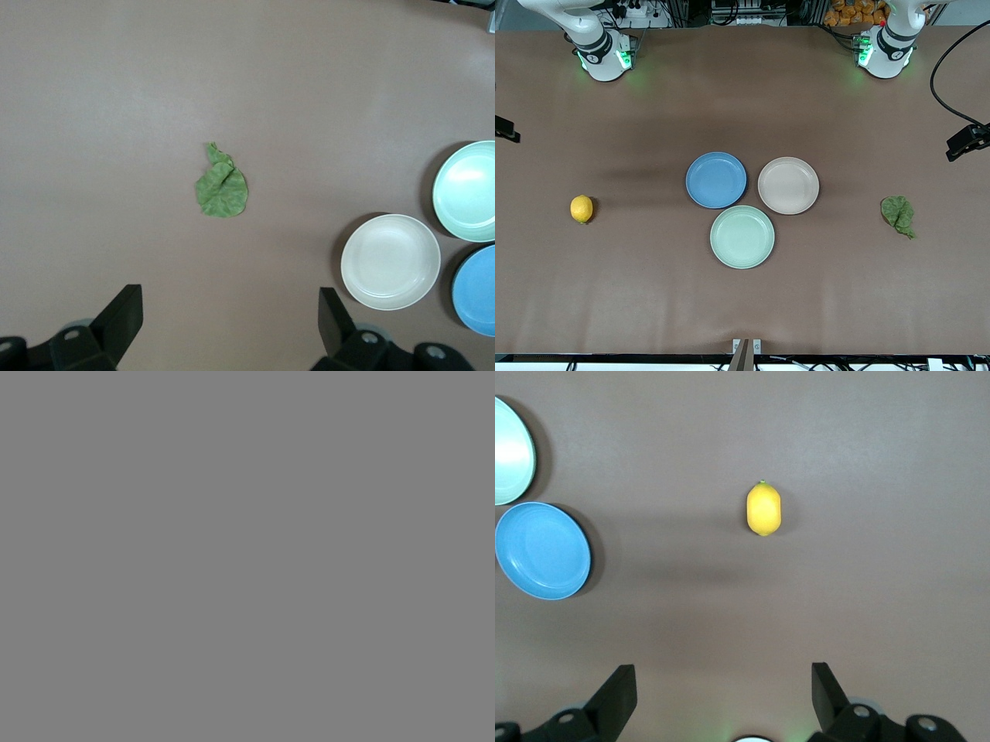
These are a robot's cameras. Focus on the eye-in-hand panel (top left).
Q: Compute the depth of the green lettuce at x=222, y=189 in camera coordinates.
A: Estimated at 23.2 in.
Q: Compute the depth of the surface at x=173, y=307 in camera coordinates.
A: Estimated at 24.5 in.
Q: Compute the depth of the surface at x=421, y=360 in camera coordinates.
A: Estimated at 3.7 in.
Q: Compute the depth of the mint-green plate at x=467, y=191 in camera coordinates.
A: Estimated at 23.2 in.
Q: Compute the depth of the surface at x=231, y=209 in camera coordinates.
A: Estimated at 23.5 in.
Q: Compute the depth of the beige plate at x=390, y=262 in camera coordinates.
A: Estimated at 24.0 in.
